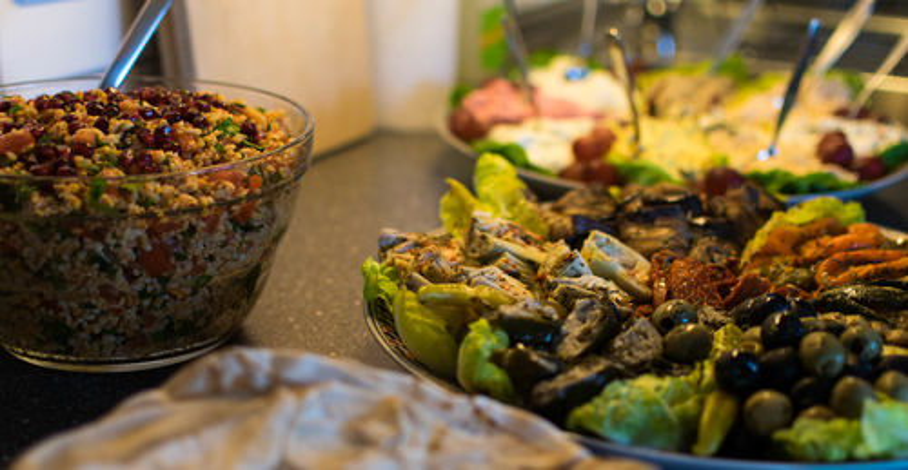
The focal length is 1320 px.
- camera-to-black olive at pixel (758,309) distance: 66 centimetres
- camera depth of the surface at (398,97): 122 centimetres
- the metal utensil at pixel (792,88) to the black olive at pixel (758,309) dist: 40 centimetres
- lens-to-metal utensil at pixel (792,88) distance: 102 centimetres
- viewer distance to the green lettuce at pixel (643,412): 60 centimetres
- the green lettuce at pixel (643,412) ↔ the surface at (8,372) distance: 34 centimetres
